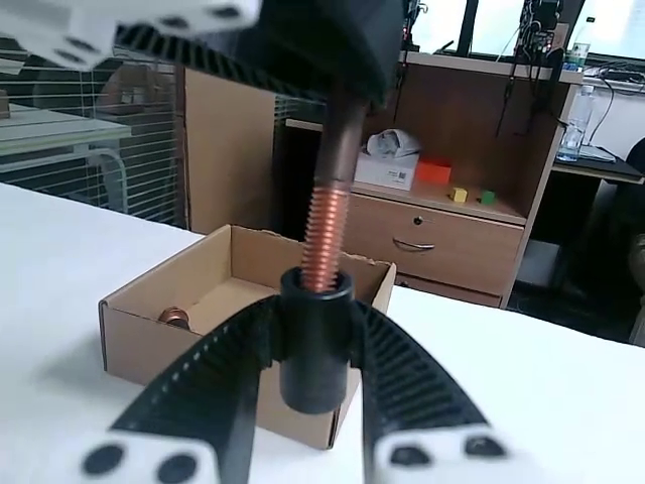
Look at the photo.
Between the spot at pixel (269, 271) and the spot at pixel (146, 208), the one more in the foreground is the spot at pixel (269, 271).
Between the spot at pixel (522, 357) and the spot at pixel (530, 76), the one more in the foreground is the spot at pixel (522, 357).
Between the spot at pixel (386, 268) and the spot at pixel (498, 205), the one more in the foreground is the spot at pixel (386, 268).
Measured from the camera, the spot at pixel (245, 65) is 11.6 centimetres away.
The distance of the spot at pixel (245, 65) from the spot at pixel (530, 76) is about 98.6 centimetres.
